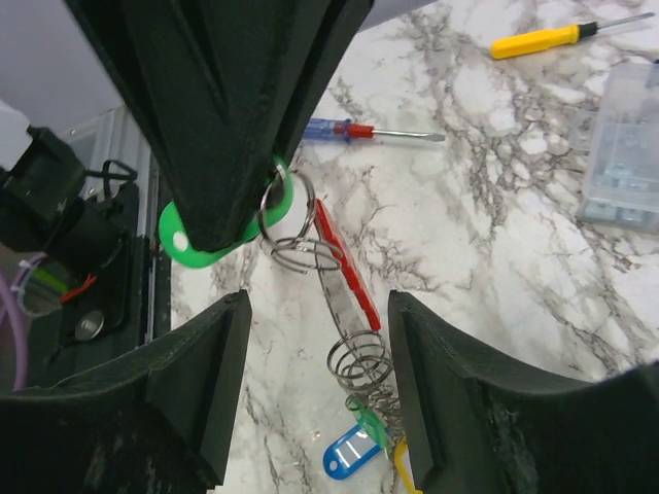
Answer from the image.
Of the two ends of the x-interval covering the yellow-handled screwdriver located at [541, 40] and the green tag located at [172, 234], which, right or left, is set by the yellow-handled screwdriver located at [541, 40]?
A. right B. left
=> A. right
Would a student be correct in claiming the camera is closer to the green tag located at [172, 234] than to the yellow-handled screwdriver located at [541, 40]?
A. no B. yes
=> B. yes
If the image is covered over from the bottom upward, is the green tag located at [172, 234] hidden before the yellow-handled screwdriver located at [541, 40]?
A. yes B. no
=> A. yes
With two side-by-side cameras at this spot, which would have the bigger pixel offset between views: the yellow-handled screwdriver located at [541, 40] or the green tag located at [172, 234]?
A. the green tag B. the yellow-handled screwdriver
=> A. the green tag
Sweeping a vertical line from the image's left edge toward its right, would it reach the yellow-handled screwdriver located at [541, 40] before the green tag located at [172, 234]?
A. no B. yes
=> A. no
